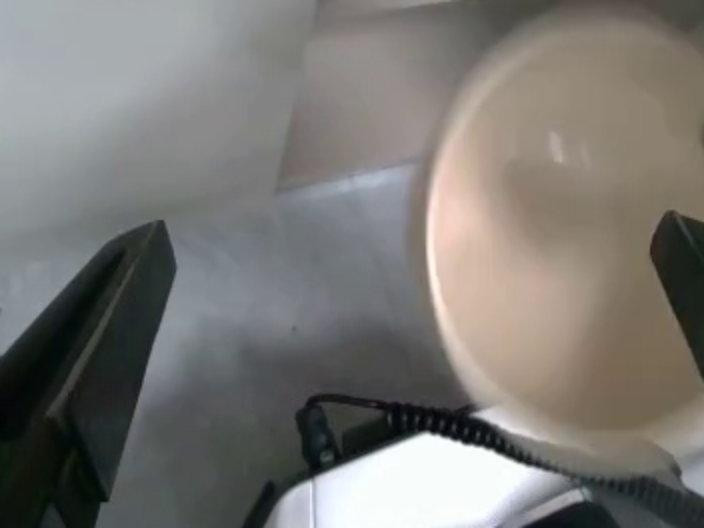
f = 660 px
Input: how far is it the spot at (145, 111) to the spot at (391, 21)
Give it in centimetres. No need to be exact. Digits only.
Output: 37
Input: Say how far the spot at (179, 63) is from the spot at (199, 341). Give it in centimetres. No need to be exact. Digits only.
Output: 43
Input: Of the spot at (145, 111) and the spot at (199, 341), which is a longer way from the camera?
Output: spot at (199, 341)
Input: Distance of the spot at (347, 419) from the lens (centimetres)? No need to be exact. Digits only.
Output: 75
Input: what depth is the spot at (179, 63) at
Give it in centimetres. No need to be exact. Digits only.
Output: 37
